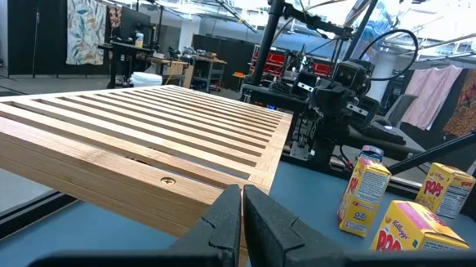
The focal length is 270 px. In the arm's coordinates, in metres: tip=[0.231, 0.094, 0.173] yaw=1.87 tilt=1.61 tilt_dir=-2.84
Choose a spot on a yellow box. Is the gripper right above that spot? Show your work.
Yellow box: pixel (414, 229)
Going straight down, the gripper lands at: (233, 233)
Offset right in the image ≈ 0.206 m
Offset up in the image ≈ 0.132 m
Image right, in the arm's axes = (cos(yaw), sin(yaw)) = (cos(1.87), sin(1.87)) = (-0.295, 0.956)
Image up, in the arm's axes = (-sin(yaw), cos(yaw)) = (-0.956, -0.295)
Move = offset right × image right + offset up × image up = 0.206 × (-0.295, 0.956) + 0.132 × (-0.956, -0.295) = (-0.187, 0.158) m
Goal = tip + move = (0.231, 0.094) + (-0.187, 0.158) = (0.044, 0.252) m
Length of the move = √((-0.187)² + 0.158²) = 0.245 m
Lined up (within 0.02 m)? 0.245 ≥ 0.02, so no
